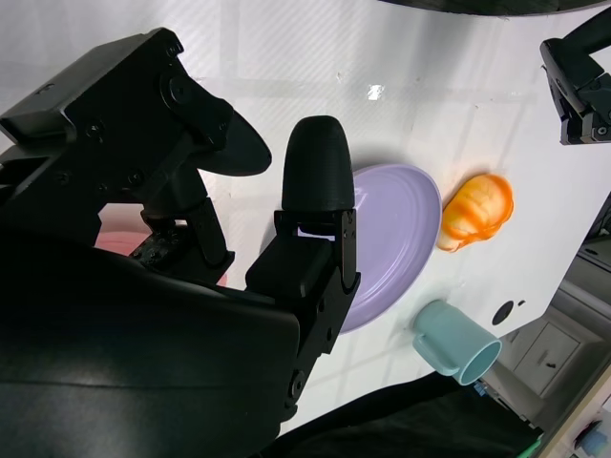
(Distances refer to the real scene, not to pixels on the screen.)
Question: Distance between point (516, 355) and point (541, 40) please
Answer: about 190.3 cm

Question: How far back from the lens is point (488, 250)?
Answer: about 54.6 cm

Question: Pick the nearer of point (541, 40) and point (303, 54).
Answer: point (303, 54)

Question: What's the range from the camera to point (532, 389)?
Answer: about 183.0 cm

